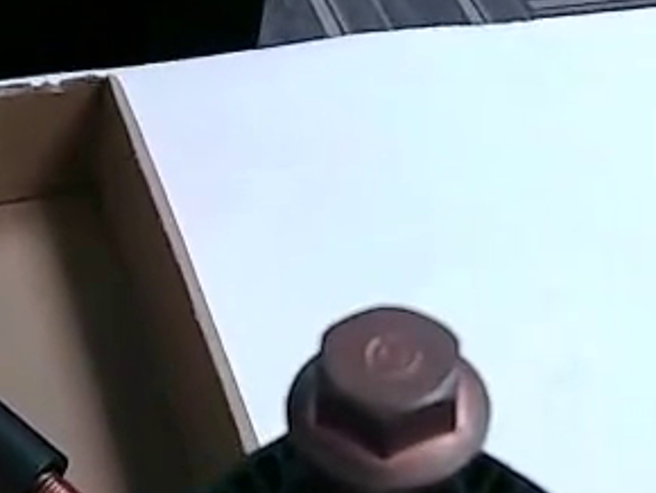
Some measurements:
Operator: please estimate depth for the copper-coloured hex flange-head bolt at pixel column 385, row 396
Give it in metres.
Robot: Approx. 0.114 metres.
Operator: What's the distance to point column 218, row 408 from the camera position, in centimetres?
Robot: Approx. 30.5 centimetres.
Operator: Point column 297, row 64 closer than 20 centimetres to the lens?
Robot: No.
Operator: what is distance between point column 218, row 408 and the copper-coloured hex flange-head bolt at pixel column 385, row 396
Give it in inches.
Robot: Approx. 7.8 inches.
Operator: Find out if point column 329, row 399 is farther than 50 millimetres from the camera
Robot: Yes.
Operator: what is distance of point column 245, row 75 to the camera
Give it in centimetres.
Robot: Approx. 45.0 centimetres.
